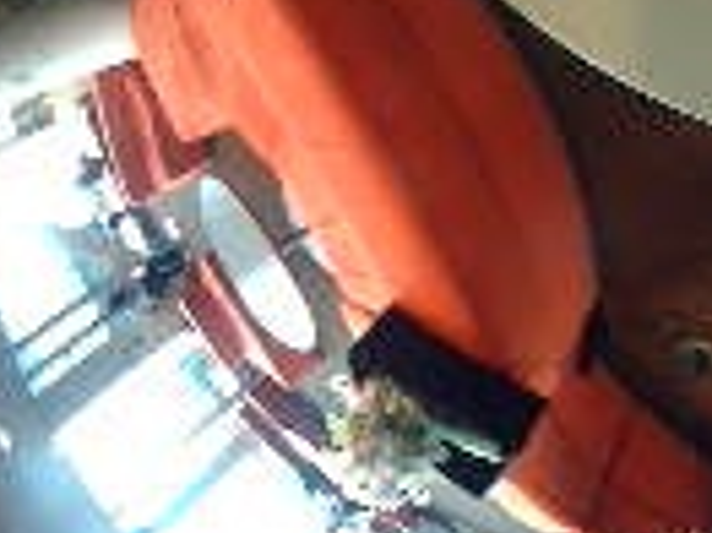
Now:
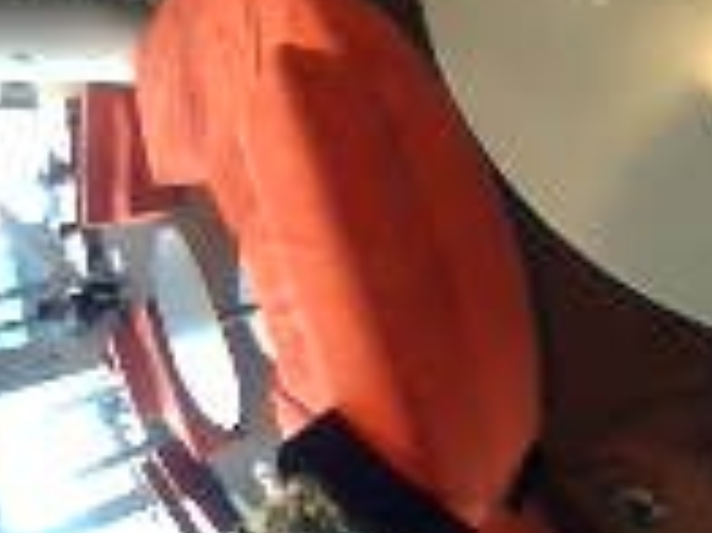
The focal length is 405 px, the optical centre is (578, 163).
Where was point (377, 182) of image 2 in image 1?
[390, 68]
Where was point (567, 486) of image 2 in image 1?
[628, 344]
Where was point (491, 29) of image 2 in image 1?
out of view
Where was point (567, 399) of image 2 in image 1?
[619, 259]
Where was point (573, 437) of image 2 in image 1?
[629, 296]
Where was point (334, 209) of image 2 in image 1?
[350, 104]
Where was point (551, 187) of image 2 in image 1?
[567, 11]
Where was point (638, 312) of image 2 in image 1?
[680, 164]
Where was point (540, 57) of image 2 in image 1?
out of view
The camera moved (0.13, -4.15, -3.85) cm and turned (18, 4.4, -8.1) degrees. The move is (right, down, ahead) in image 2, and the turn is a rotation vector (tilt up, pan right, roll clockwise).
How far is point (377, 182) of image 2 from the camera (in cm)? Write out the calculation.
Match in image 1: (390, 68)
Lens distortion: too large to triangulate
Depth ≈ 72.2 cm
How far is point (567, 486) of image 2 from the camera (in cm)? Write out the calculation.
Match in image 1: (628, 344)
Lens distortion: too large to triangulate
Depth ≈ 117.6 cm
